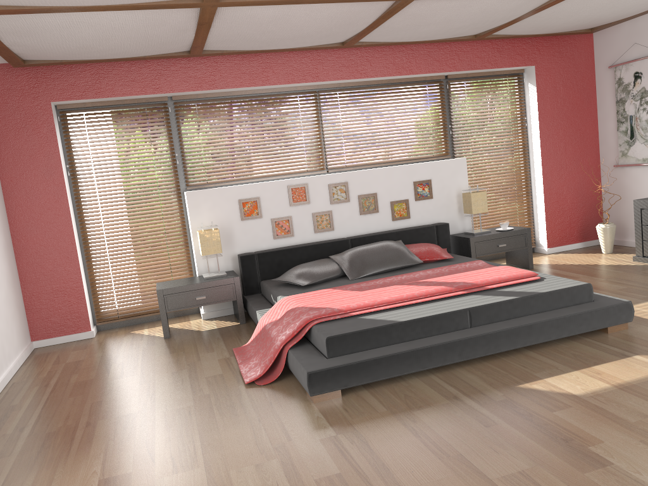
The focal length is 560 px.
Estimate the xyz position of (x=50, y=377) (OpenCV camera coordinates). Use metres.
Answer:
(-1.99, 0.98, 4.07)

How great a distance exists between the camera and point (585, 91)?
6367mm

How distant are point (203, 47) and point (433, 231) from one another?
278 cm

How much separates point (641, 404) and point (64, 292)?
448 centimetres

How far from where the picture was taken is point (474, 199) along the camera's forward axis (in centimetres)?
564

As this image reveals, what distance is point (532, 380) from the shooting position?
3016mm

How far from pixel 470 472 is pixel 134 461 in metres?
1.54

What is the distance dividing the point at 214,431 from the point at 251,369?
75cm

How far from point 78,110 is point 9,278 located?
161 cm

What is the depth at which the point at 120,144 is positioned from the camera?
5236 millimetres

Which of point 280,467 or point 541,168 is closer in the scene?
point 280,467

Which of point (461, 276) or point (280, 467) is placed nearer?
point (280, 467)

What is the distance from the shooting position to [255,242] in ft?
17.5

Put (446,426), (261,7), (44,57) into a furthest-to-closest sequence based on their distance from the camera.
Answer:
1. (44,57)
2. (261,7)
3. (446,426)

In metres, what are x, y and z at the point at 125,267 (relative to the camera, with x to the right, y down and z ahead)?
(-1.87, 0.24, 5.29)

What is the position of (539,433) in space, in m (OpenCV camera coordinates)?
(0.94, 0.83, 2.46)

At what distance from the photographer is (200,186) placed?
17.7ft

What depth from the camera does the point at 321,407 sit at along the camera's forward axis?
9.82 ft

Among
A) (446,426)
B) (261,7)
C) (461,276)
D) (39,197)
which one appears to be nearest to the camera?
(446,426)

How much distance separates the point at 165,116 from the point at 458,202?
121 inches

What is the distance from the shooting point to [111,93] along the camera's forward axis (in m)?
4.96

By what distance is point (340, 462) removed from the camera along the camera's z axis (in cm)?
242

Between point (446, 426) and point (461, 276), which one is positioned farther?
point (461, 276)
